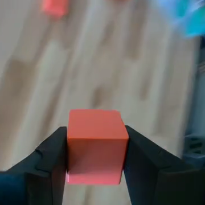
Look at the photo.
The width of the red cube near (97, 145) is 0.028 m.
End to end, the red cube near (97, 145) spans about 0.041 m.
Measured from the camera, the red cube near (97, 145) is 0.087 m away.
